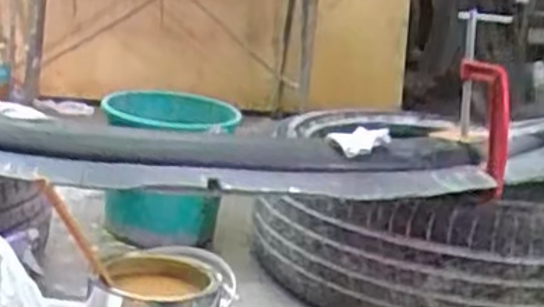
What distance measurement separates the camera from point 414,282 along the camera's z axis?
1.32 m

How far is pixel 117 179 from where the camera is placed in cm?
108.6

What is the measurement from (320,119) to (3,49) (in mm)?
1094

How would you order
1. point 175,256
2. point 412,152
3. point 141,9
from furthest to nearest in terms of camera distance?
point 141,9 > point 412,152 > point 175,256

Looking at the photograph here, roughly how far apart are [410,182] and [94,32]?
1443mm

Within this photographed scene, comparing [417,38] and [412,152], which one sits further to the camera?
[417,38]

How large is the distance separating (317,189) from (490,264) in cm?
32.1

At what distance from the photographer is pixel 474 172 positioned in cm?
122.9

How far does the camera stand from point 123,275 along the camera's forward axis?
103.4cm

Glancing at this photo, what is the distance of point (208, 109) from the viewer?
1618 millimetres

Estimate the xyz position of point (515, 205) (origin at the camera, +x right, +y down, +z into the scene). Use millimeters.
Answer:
(371, 79, 1337)

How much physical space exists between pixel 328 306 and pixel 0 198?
55.7cm

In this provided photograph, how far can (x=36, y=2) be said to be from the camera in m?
2.22

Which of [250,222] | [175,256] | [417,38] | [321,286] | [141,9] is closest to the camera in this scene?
[175,256]

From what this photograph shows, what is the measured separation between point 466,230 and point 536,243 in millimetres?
100

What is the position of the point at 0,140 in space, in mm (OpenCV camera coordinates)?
(-377, -17, 1125)

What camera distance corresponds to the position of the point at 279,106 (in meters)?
2.61

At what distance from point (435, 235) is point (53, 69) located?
146.3cm

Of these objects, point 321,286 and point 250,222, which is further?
point 250,222

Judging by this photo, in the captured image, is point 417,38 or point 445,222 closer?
point 445,222

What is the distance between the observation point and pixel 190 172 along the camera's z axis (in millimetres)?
1097

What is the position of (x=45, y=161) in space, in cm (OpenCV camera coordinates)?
(-30.5, 1.1, 109.9)

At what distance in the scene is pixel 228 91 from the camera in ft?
8.62
